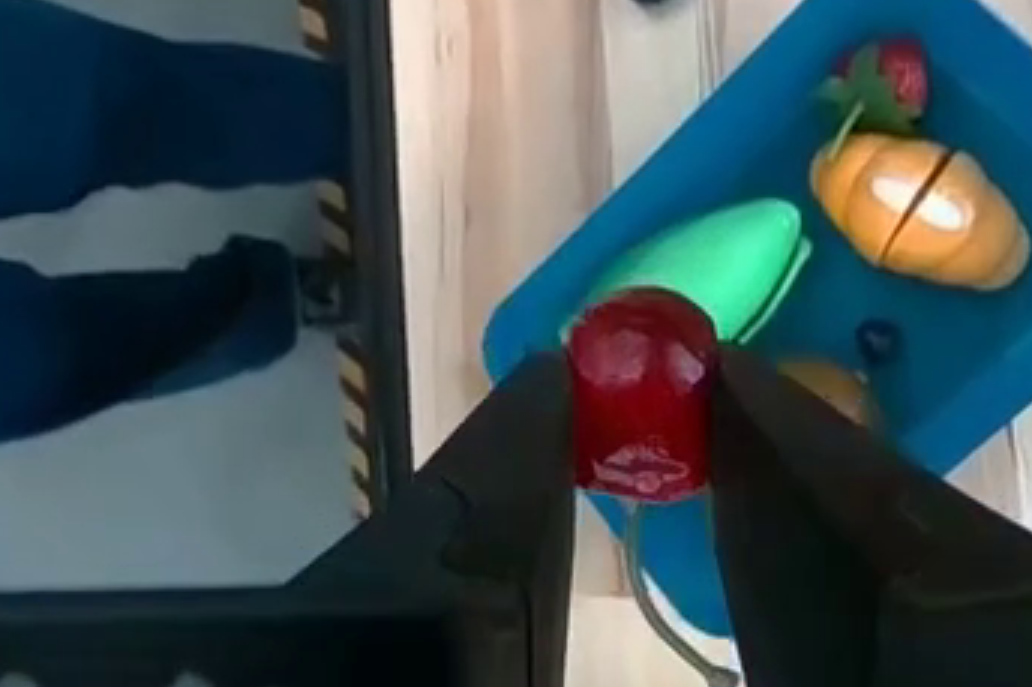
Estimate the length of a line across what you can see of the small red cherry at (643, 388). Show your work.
Actual size ≈ 2.2 cm
Edges: (643, 289), (643, 499)
Size in pixels = 499 - 289 = 210 px
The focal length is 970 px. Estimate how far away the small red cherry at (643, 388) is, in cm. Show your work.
Depth = focal length × actual size / size in pixels = 970 × 2.2 / 210 = 10.2 cm
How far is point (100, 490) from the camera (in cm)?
148.1
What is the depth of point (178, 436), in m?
1.432
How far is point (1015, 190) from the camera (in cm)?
32.5
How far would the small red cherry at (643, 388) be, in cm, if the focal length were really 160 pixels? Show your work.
Depth = focal length × actual size / size in pixels = 160 × 2.2 / 210 = 1.7 cm
